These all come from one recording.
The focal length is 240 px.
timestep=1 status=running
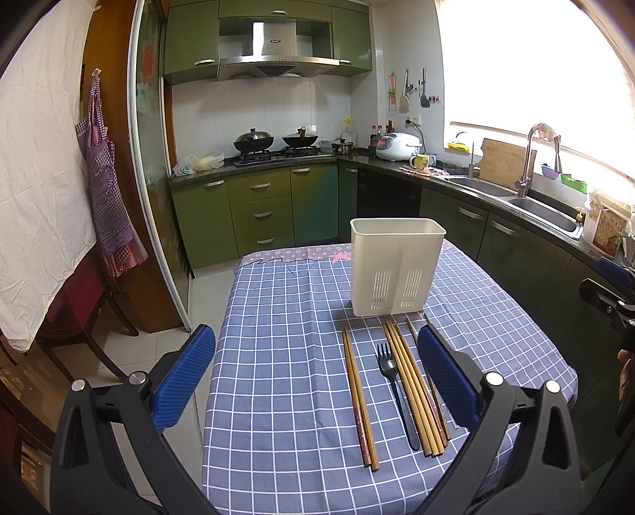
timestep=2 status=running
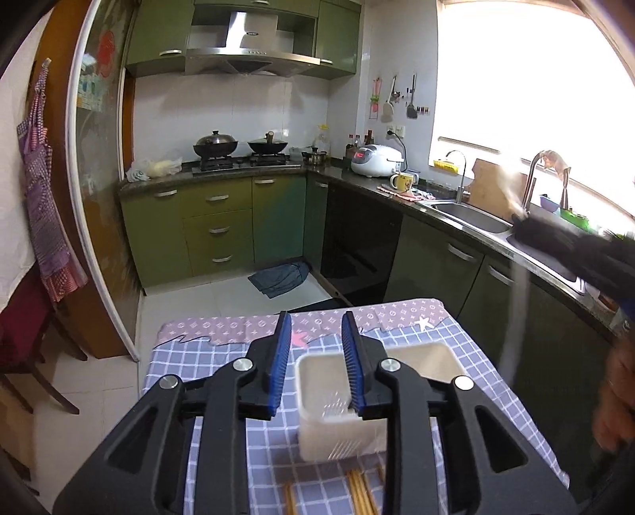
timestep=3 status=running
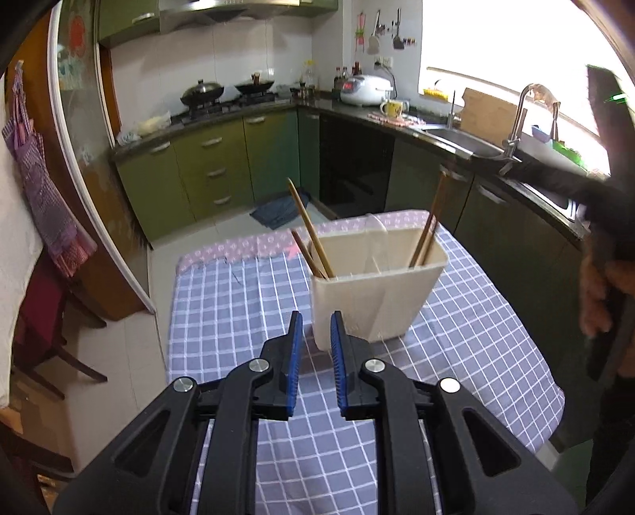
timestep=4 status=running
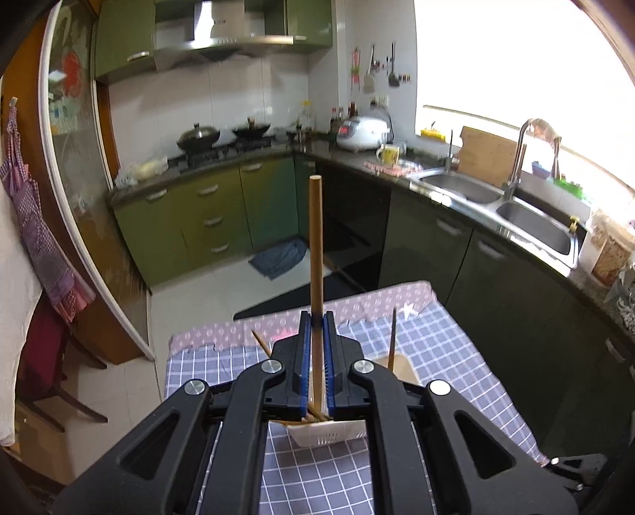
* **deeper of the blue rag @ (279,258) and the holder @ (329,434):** The blue rag
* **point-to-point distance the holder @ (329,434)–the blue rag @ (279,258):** 66.0 inches
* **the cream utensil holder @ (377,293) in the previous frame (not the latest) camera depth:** 9.2 inches
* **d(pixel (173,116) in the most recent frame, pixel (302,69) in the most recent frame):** 46.9 inches
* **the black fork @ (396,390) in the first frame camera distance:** 11.0 inches
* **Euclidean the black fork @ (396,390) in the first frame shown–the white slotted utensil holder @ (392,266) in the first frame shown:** 7.1 inches
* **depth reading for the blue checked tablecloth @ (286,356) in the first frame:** 13.5 inches
